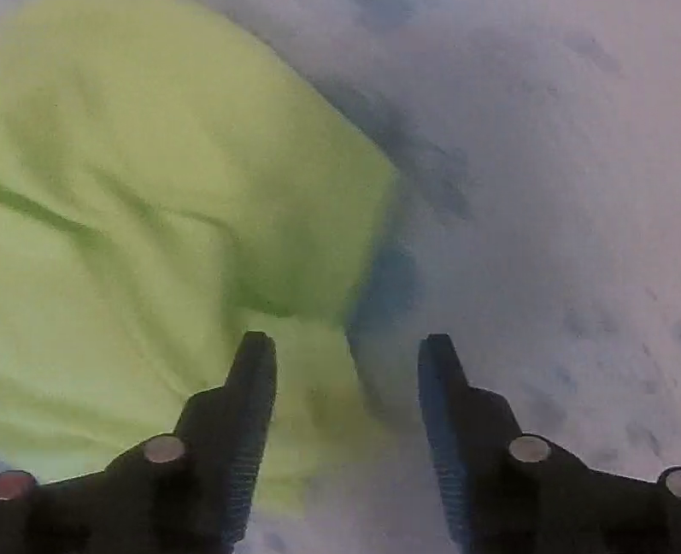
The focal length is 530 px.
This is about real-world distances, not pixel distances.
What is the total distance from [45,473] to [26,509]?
0.204 m

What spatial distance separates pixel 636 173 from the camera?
16.6 cm

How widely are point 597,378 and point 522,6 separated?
145 millimetres

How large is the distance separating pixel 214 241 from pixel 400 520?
0.429 feet

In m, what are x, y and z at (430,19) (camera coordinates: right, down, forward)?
(0.036, -0.103, 0.194)

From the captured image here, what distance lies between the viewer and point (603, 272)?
17.0cm

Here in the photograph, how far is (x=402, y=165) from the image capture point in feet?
0.645

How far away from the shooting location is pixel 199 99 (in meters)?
0.200

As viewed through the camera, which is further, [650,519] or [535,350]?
[535,350]

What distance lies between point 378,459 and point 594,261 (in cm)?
10.9

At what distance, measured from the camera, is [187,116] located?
0.662ft

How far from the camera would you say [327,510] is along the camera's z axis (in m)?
0.204

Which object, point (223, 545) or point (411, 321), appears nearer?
point (223, 545)

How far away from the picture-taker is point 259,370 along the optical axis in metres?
0.111

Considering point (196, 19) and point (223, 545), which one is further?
point (196, 19)

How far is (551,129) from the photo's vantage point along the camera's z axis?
0.582 ft

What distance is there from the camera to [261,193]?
0.637 feet

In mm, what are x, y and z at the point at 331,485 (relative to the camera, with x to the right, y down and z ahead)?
(-4, 85, 204)

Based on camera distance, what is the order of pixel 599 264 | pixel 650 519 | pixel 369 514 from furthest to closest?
pixel 369 514 > pixel 599 264 > pixel 650 519

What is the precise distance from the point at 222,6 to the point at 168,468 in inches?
8.73

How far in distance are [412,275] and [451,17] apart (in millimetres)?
105

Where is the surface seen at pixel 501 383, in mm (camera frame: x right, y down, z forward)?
(57, 39, 181)

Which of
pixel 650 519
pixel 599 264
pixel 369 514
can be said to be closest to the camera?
pixel 650 519
